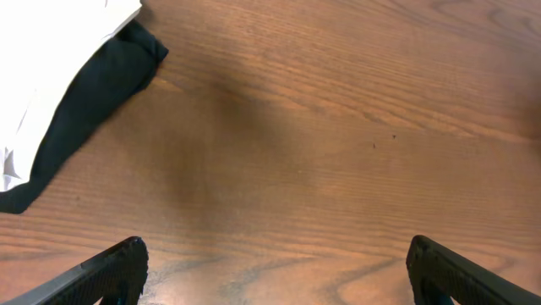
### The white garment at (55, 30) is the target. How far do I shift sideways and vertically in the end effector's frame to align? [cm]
18.0 centimetres to the left, 6.4 centimetres up

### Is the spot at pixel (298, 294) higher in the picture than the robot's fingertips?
no

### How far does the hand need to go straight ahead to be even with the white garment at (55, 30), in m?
0.175 metres

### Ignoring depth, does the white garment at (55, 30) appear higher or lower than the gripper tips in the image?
higher

